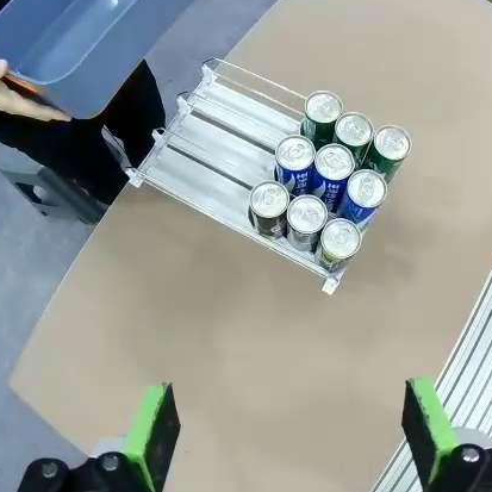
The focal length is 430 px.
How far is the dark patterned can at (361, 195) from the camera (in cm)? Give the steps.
True span ≈ 4.5 cm
Edge pixels: (347, 187), (378, 205)
Span in the image = √((378 - 347)² + (205 - 187)²) = 36 px
Distance from the camera = focal length × true span / span in the image = 430 × 4.5 / 36 = 53.8 cm
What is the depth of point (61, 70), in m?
0.47
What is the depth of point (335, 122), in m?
0.56
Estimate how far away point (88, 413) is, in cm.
60.2
